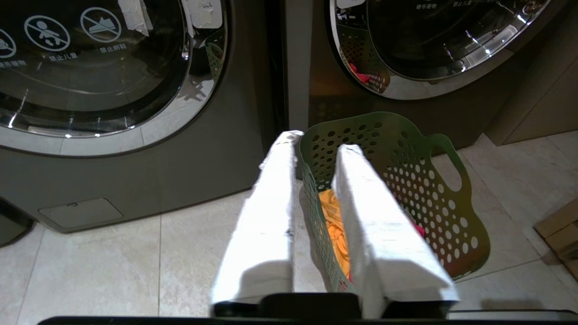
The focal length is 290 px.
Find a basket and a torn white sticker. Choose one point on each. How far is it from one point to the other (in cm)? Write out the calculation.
Basket: pixel (396, 147), depth ≈ 72.7 cm
Torn white sticker: pixel (207, 17), depth ≈ 48.3 cm
Gap across the image ≈ 45.0 cm
Depth gap = 72.7 − 48.3 = 24.4 cm
Straight-line distance = √(gap across the image² + depth gap²) = √(45.0² + 24.4²) = 51.2 cm
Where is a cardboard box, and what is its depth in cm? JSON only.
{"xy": [557, 228], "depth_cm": 76.8}
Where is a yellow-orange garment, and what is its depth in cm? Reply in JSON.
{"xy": [330, 203], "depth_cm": 72.6}
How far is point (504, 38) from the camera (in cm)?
64.0
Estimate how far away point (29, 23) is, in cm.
42.1
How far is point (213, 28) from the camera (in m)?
0.499
